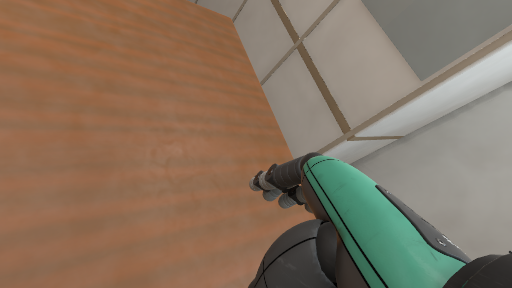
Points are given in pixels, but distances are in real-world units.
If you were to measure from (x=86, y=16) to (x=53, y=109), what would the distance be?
254mm

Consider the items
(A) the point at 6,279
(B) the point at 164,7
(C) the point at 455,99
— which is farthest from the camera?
(C) the point at 455,99

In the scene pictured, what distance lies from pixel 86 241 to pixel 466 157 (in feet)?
5.632

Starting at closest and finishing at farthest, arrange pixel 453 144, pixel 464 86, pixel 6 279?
pixel 6 279 < pixel 464 86 < pixel 453 144

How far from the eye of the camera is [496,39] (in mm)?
713

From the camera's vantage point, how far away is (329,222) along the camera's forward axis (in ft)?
0.323

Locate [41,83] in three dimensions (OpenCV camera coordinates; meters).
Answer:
(-0.351, -0.099, 0.388)

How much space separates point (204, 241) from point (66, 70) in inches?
15.37

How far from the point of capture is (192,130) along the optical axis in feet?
1.714

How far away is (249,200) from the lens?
1.704 feet

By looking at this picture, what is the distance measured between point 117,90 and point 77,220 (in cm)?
25.0

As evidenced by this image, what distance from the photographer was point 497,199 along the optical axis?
1233 millimetres

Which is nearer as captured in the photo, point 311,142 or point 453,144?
point 311,142

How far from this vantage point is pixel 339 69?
109.2cm

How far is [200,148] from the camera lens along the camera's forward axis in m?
0.511

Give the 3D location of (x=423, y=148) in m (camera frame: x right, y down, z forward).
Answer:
(1.033, 0.028, 1.465)

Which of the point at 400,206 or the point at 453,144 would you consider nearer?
the point at 400,206

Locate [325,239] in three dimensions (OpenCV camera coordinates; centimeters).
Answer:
(2.6, 3.6, 9.0)

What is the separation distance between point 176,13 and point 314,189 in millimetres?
762

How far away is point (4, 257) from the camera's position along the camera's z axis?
0.273 m

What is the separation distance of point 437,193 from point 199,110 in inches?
60.44

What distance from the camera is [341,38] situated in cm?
108.1
